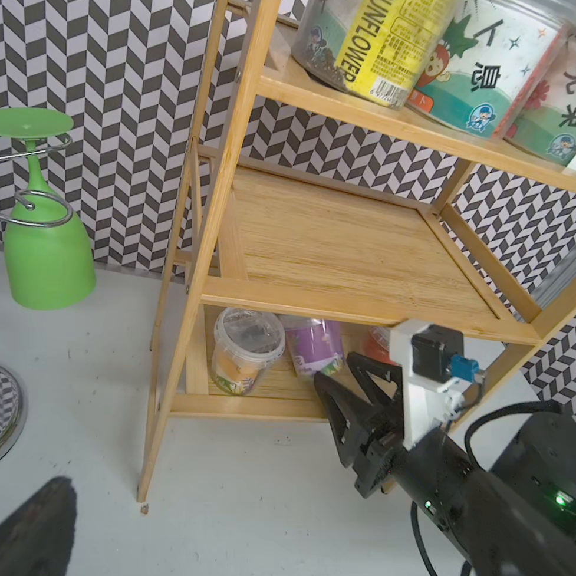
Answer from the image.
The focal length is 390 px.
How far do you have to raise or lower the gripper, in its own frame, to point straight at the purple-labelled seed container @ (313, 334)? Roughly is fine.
168 mm down

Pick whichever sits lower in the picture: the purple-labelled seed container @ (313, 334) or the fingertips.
the fingertips

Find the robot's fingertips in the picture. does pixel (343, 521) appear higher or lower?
lower

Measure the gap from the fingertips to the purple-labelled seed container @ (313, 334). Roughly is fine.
329 mm

